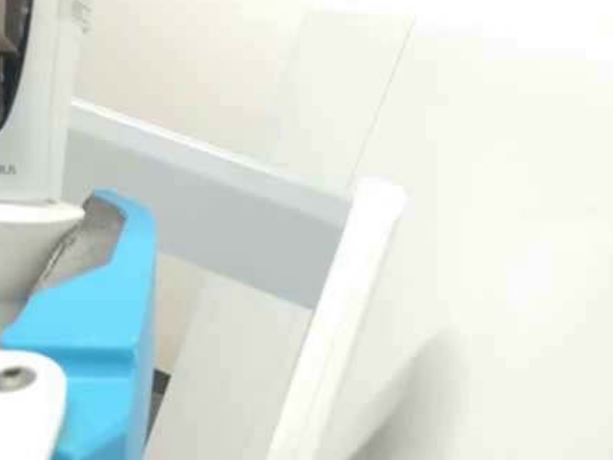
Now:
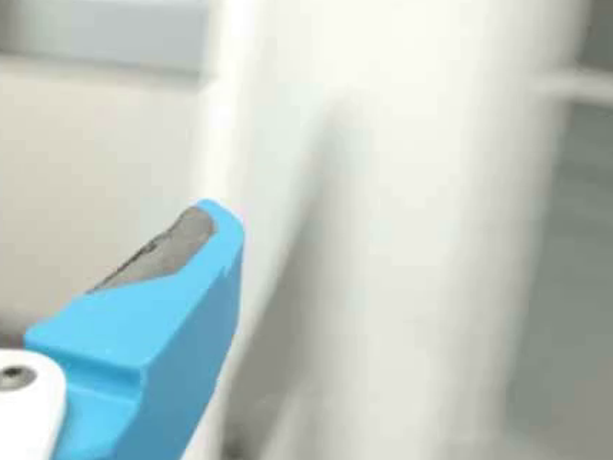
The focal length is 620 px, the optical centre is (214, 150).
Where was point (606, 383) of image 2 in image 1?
out of view
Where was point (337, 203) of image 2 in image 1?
[430, 445]
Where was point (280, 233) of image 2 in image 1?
[357, 432]
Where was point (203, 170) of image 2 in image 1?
[292, 407]
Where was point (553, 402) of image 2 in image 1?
out of view
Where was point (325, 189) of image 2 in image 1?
[419, 419]
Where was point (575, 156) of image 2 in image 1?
out of view
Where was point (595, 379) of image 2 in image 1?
out of view
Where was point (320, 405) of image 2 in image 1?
out of view
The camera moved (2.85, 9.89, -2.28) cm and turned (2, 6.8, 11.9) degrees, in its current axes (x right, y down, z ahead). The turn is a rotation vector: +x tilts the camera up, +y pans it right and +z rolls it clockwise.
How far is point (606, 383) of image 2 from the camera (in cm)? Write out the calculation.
Same point in image 1: out of view, so can't triangulate
Depth by eye ~ 46.6 cm
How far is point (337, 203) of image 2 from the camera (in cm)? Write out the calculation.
Same point in image 1: (430, 445)
Lens distortion: small
Corrected for the turn = (430, 445) rotated by (-2, -6.8, -11.9) degrees = (410, 417)
Parallax in y = 417 - 203 = 214 px
Pixels from centre = 417 - 150 = 267 px
Depth = (focal length * move down - pixels from centre * move ahead) / parallax = (620 * 9.89 - 267 * (-2.28)) / 214 = (6131.8 - (-608.76)) / 214 = 6740.56 / 214 = 31.5 cm
